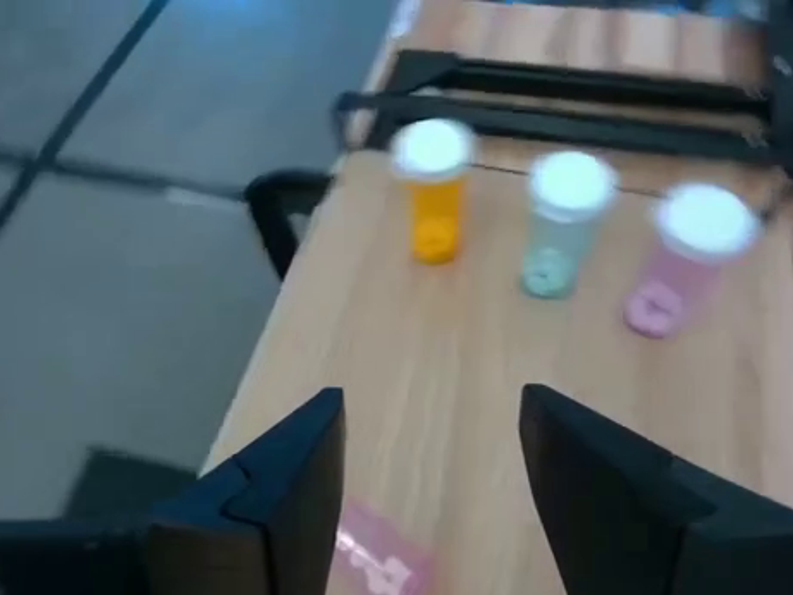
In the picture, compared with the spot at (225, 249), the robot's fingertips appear lower.
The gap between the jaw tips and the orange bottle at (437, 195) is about 0.121 m.
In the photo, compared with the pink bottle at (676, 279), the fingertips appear lower.
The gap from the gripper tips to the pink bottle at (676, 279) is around 0.133 m.
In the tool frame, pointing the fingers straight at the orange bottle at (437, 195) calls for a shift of 0.011 m right and 0.026 m up.
